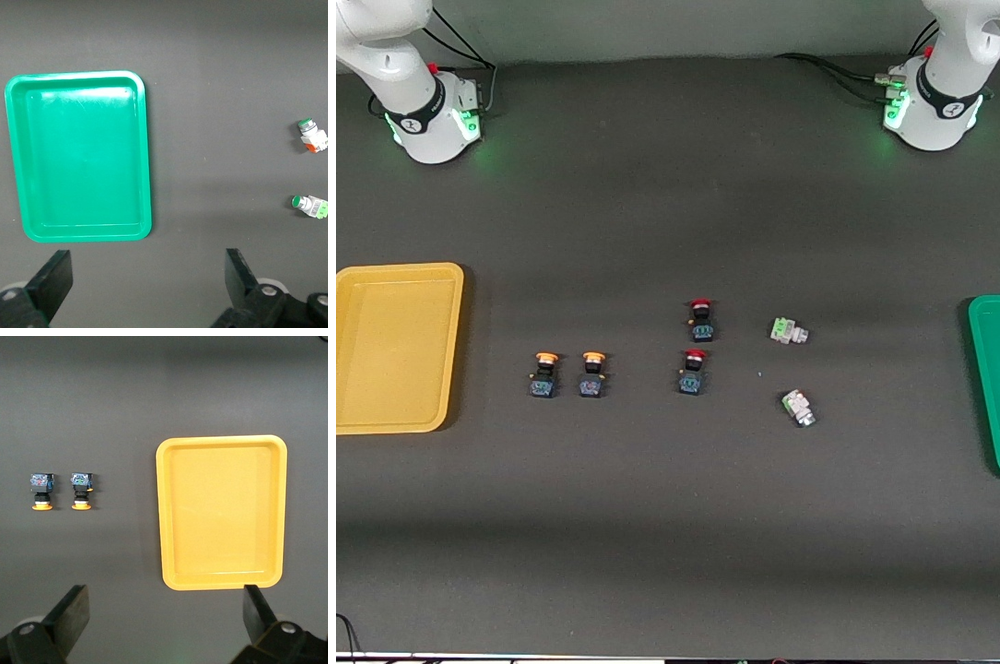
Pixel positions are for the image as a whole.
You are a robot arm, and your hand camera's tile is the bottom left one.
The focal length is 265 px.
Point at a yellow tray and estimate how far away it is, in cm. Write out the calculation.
Location: (221, 512)
Edge pixels: (221, 436), (226, 589)
Size in pixels = √((226 - 221)² + (589 - 436)²) = 153 px
Physical size ≈ 33.4 cm
Distance = focal length × physical size / size in pixels = 265 × 33.4 / 153 = 57.8 cm
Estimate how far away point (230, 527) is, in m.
0.593
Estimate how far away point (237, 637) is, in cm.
64.9
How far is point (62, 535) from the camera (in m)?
0.607
